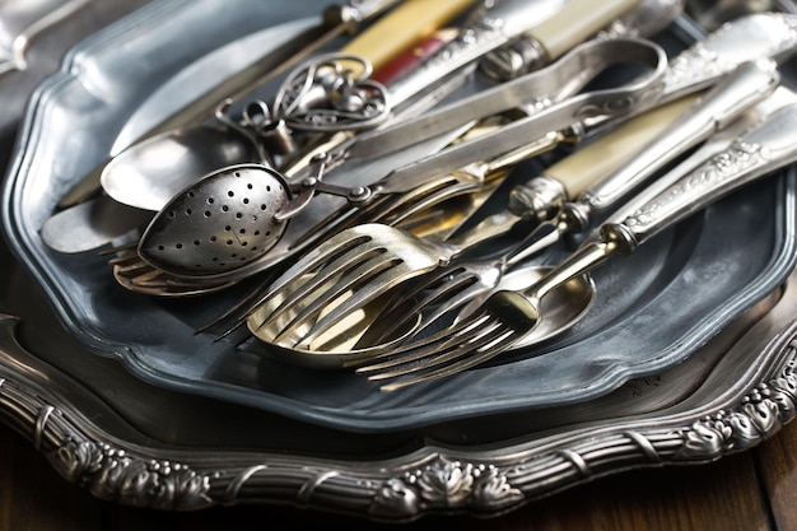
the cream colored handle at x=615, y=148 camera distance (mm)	499
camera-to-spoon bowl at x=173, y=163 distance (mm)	493
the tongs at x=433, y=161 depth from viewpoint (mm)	477
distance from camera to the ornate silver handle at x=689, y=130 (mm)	498
